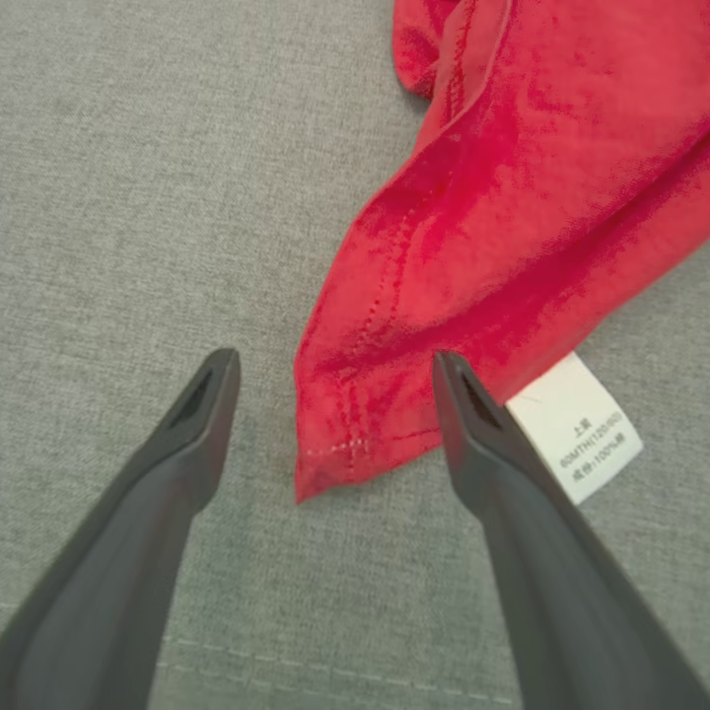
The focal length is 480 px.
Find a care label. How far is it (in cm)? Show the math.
Pixel: (574, 429)
Edge pixels: (538, 378), (613, 477)
Size in pixels = sqrt((613 - 538)^2 + (477 - 378)^2) = 124 px
Physical size ≈ 3.2 cm
Depth = focal length * physical size / size in pixels = 480 * 3.2 / 124 = 12.4 cm
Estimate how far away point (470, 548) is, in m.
0.12
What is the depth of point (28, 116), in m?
0.16
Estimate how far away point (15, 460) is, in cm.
12.1
